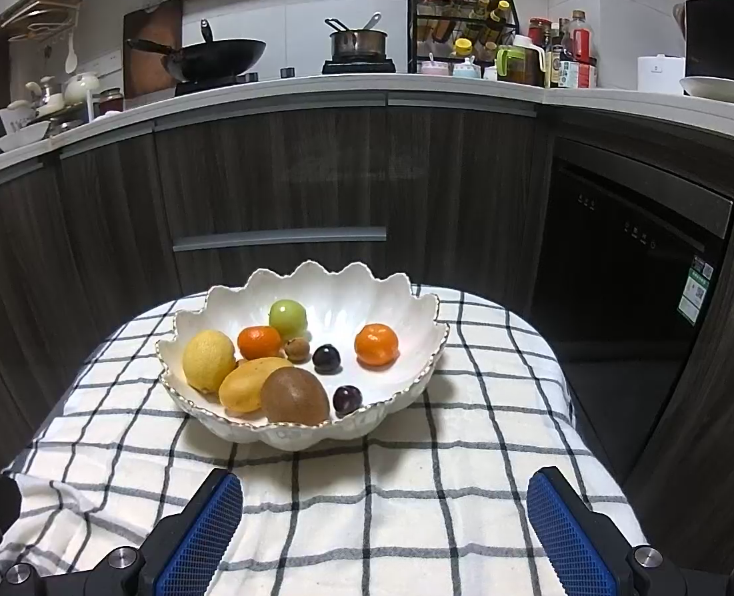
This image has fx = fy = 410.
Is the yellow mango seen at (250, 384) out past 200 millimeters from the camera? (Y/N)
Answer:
Y.
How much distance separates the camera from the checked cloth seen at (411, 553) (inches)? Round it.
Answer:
About 9 inches.
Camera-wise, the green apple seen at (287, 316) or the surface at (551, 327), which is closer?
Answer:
The green apple seen at (287, 316).
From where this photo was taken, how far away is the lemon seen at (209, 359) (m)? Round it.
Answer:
About 0.36 meters.
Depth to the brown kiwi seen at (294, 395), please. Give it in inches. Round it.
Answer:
About 13 inches.
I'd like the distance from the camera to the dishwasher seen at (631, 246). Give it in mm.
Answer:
About 580 millimeters.
